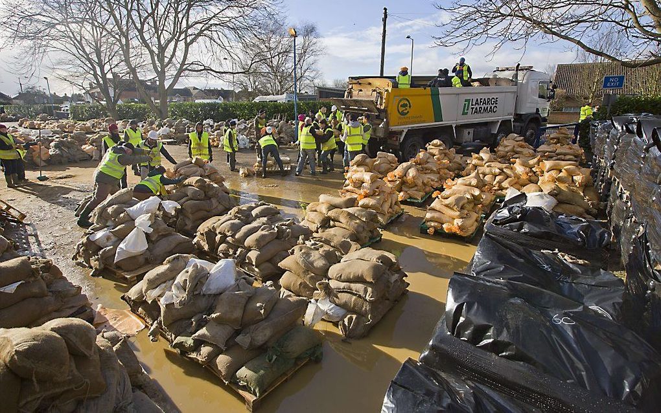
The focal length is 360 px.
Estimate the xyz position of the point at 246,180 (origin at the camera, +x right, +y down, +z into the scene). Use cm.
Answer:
(-225, -70, 975)

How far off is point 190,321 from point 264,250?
1.35m

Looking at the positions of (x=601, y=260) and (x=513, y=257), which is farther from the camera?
(x=601, y=260)

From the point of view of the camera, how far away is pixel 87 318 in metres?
3.43

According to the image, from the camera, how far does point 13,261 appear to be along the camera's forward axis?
310 centimetres

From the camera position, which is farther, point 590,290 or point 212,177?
point 212,177

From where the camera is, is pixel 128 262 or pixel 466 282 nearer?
pixel 466 282

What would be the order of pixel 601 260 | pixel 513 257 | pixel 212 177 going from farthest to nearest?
1. pixel 212 177
2. pixel 601 260
3. pixel 513 257

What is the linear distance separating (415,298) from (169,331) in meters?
2.52

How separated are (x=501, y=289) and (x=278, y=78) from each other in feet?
128

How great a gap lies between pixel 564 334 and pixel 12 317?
392 cm

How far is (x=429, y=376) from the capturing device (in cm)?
191

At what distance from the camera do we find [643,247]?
10.1 ft

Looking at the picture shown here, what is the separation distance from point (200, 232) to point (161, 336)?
1.87 meters

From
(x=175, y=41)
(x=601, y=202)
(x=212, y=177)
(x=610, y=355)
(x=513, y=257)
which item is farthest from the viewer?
(x=175, y=41)

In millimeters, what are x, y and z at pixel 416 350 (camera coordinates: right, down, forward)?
(776, 1302, 3281)

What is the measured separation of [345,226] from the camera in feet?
16.8

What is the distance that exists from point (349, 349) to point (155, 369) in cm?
167

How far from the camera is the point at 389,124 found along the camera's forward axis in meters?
9.47

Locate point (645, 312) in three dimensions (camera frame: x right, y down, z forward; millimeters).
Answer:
(1927, 653, 2225)

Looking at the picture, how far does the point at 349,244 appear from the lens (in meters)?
4.44

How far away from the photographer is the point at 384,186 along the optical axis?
20.7ft

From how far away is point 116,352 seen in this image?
2.46 metres
